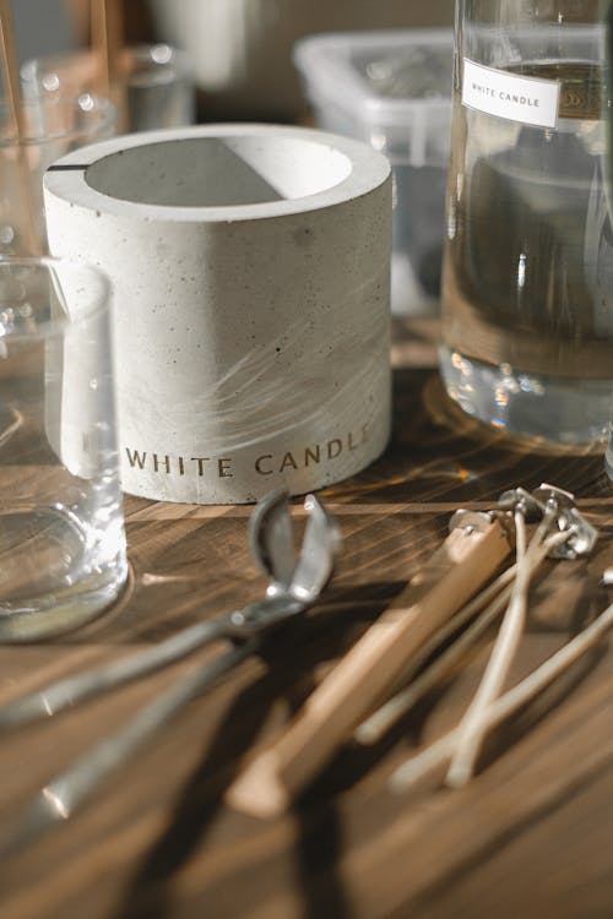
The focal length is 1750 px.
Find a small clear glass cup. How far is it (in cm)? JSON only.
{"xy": [136, 86], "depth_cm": 68.6}
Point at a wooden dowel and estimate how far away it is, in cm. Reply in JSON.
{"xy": [369, 670], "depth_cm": 41.0}
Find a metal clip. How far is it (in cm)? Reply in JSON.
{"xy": [567, 522], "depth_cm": 47.0}
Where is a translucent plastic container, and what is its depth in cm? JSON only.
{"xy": [396, 126], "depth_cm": 59.8}
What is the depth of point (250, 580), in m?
0.462
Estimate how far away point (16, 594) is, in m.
0.446
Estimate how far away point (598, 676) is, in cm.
42.5
